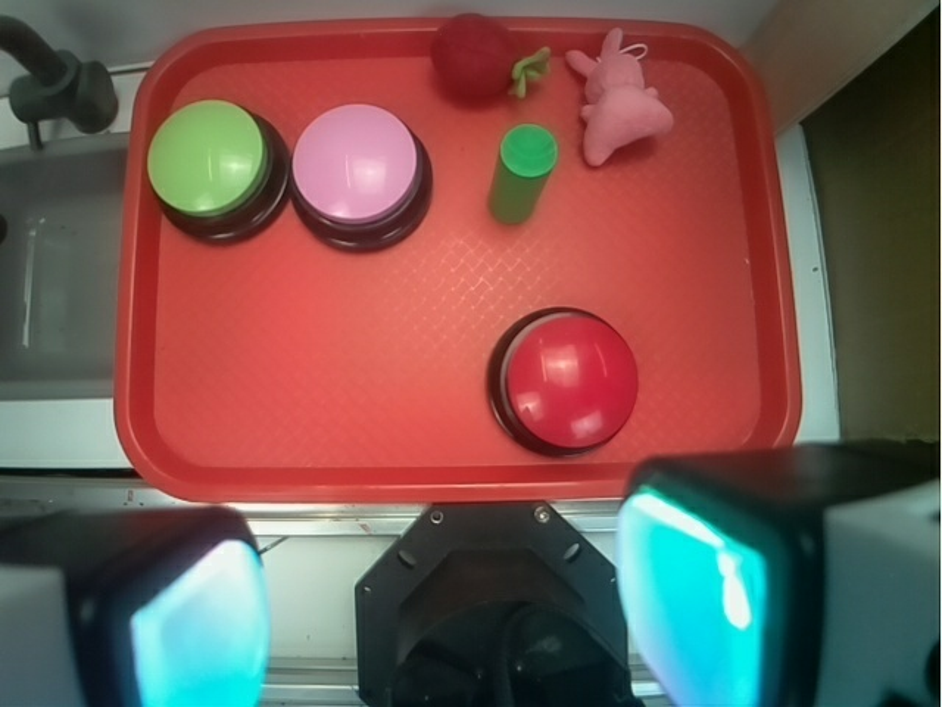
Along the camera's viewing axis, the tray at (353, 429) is 11.4 inches out.
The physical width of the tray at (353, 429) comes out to 9.6 inches.
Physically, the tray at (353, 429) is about 15.8 inches in length.
